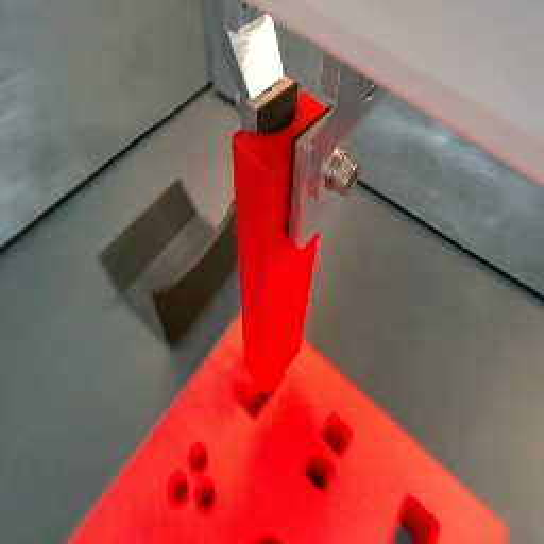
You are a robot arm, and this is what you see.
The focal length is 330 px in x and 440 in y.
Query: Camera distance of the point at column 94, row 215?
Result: 0.425 metres
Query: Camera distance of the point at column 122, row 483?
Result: 0.236 metres
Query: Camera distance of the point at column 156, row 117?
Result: 0.513 metres
